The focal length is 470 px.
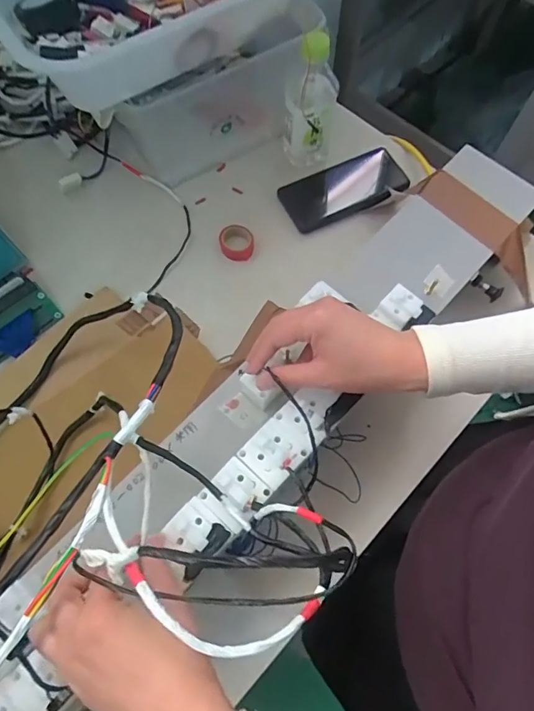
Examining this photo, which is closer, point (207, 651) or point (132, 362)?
point (207, 651)

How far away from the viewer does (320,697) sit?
42.8cm

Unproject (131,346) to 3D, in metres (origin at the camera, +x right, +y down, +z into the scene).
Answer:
(-0.159, -0.011, 0.547)

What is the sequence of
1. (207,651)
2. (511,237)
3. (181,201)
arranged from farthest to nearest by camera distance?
1. (181,201)
2. (511,237)
3. (207,651)

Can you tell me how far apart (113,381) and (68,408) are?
0.057m

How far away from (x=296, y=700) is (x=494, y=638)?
232 mm

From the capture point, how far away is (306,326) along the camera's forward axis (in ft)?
1.195

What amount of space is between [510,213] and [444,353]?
30.5 centimetres

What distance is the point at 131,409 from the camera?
53.2 cm

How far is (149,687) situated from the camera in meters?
0.273

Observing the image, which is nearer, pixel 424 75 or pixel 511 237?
pixel 511 237

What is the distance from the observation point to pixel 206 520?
376 mm

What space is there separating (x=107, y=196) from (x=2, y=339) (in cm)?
24.0

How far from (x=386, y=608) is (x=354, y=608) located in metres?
0.032

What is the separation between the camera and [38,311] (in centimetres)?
56.4

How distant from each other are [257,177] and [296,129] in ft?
0.285

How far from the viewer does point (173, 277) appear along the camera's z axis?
60.4cm

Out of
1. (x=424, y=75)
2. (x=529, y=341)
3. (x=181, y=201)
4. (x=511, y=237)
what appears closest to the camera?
(x=529, y=341)

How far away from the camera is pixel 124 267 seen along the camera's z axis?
0.617 metres

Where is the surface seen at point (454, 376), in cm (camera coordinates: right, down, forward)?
(14.6, 1.6, 36.1)

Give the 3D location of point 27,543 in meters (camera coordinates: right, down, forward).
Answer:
(-0.230, 0.181, 0.448)

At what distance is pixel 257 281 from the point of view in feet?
1.937

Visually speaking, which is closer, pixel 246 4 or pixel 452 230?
pixel 246 4
